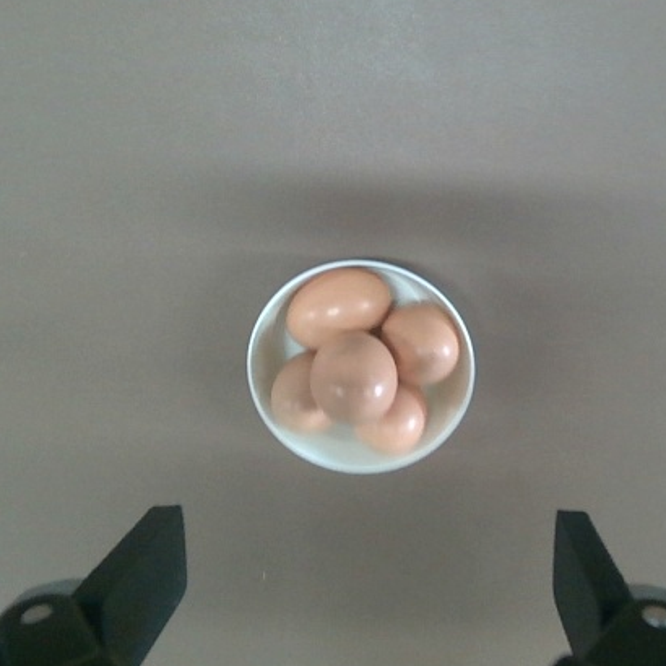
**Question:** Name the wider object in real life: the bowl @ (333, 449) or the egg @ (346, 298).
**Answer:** The bowl

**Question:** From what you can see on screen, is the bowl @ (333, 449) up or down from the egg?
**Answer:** Down

